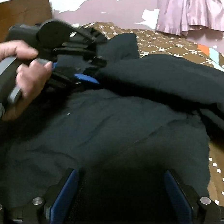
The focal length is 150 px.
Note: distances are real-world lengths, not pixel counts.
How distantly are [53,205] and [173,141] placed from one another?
0.125 meters

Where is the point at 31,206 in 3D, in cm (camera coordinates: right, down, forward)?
(-4.8, 5.2, 6.4)

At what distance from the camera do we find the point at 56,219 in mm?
62

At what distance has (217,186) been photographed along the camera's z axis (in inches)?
4.15

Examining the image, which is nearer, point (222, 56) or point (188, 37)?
point (222, 56)

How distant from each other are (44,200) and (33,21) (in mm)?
1330

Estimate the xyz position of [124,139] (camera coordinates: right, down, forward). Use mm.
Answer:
(14, 29, 156)

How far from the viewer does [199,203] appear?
6.3 centimetres

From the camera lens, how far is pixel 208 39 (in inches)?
31.14

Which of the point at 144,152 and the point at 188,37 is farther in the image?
the point at 188,37

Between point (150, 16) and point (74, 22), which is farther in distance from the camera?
point (74, 22)

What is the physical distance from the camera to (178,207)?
0.240 feet

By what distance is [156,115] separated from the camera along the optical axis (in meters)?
0.174

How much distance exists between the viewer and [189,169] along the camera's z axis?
4.51 inches

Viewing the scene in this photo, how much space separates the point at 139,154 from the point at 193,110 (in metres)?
0.089

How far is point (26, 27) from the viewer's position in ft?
0.525

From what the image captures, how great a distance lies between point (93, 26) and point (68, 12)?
22.67 inches
